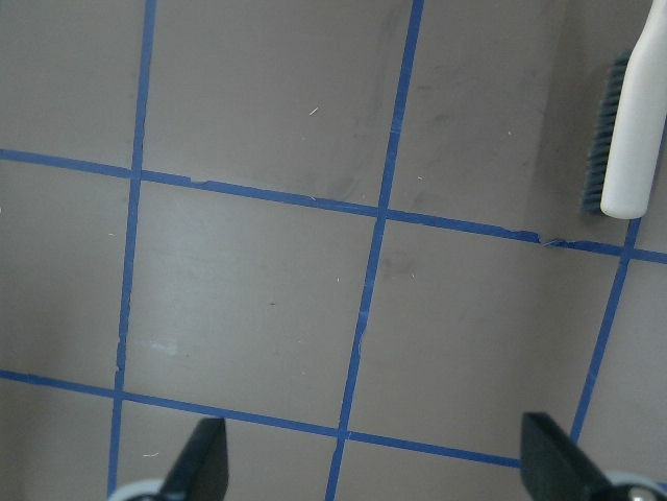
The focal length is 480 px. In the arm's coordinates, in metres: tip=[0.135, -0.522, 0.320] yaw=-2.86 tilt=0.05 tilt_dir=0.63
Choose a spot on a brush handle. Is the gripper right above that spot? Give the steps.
Brush handle: pixel (642, 104)
Going straight down, the gripper lands at: (365, 270)
Gap right in the picture ≈ 0.218 m
Gap up in the picture ≈ 0.141 m
Picture right, in the arm's axes = (cos(yaw), sin(yaw)) = (cos(-2.86), sin(-2.86)) = (-0.961, -0.278)
Picture up, in the arm's axes = (-sin(yaw), cos(yaw)) = (0.278, -0.961)
Move = gap right × picture right + gap up × picture up = 0.218 × (-0.961, -0.278) + 0.141 × (0.278, -0.961) = (-0.170, -0.196) m
New position = tip + move = (0.135, -0.522) + (-0.170, -0.196) = (-0.035, -0.718) m
Distance to move = √((-0.170)² + (-0.196)²) = 0.259 m
Lined up (within 0.02 m)? 0.259 ≥ 0.02, so no
